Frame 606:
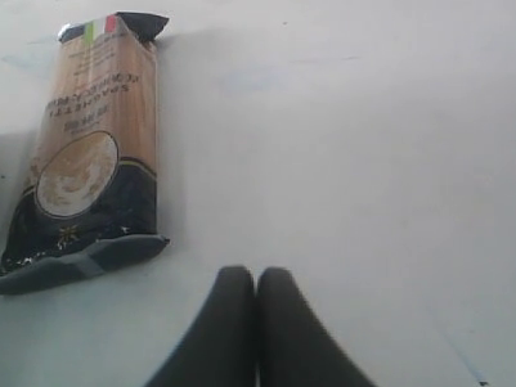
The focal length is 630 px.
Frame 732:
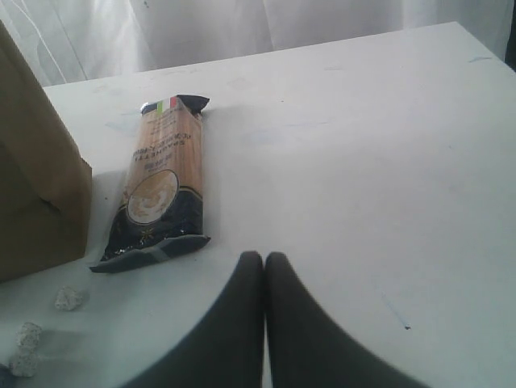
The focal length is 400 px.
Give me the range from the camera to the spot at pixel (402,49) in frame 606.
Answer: around 18.8 in
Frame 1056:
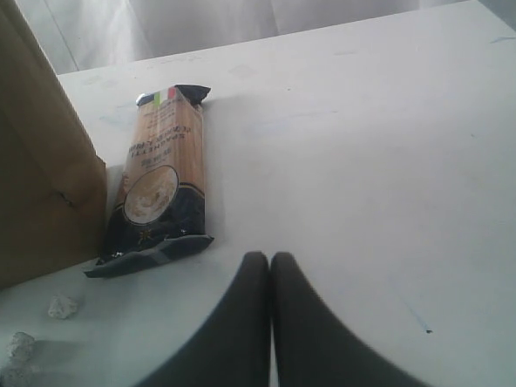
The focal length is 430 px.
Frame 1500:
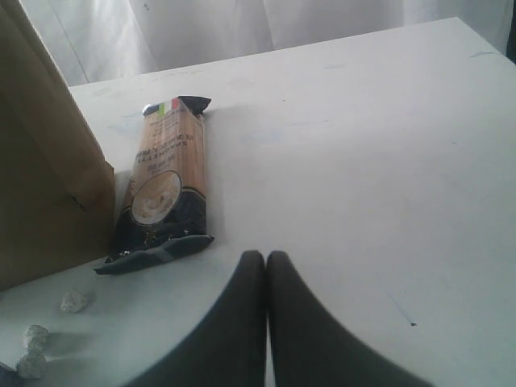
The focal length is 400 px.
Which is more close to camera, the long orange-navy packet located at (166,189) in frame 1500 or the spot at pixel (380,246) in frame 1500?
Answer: the spot at pixel (380,246) in frame 1500
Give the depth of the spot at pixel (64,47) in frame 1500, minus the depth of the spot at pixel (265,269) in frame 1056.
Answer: 27.5 in
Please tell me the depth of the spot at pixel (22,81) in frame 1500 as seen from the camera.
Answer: around 11.2 in
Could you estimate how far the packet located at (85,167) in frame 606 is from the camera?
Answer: around 14.9 in
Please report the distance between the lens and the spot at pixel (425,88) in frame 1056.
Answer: around 19.1 in
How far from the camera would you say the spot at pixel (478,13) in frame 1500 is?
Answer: around 25.9 in
